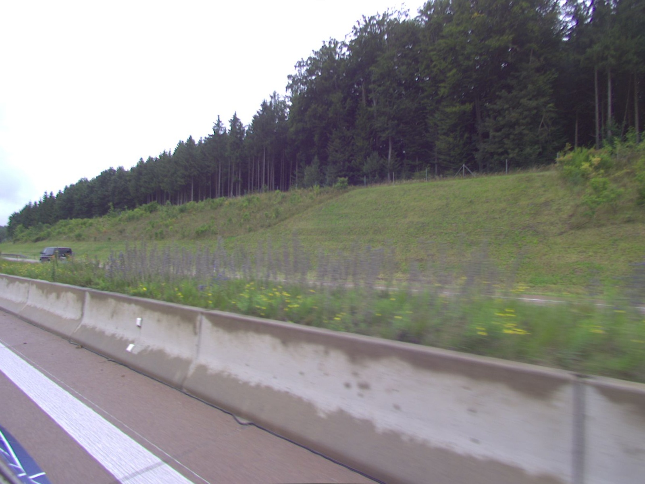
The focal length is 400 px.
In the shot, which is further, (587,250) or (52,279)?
(587,250)

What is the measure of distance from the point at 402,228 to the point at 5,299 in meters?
31.2

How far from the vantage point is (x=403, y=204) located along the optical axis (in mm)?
43807

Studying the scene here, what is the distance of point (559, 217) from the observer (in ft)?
96.2

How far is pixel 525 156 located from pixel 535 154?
4.15 ft

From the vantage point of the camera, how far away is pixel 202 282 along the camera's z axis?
6897 millimetres

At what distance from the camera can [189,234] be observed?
2484 inches

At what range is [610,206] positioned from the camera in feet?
92.0

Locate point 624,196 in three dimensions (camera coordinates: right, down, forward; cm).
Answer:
(2161, -316, 2870)

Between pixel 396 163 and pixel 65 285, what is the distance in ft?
182

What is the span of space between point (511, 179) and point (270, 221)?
30234mm

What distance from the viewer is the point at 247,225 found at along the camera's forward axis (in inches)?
2251

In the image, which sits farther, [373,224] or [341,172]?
[341,172]

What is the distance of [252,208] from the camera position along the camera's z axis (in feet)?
223

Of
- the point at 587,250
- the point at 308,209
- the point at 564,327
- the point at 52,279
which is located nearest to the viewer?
the point at 564,327

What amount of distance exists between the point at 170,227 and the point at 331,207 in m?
36.9

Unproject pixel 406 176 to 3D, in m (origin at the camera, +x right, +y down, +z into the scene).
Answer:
(12.42, -9.39, 59.65)

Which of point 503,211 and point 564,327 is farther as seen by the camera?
point 503,211

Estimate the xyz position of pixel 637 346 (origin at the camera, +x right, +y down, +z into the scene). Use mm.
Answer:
(1672, 538, 2131)

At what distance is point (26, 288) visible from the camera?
897 cm

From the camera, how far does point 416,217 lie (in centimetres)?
3872

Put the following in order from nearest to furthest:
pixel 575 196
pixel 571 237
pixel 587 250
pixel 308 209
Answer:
pixel 587 250 < pixel 571 237 < pixel 575 196 < pixel 308 209

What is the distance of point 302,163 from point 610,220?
56.8 metres
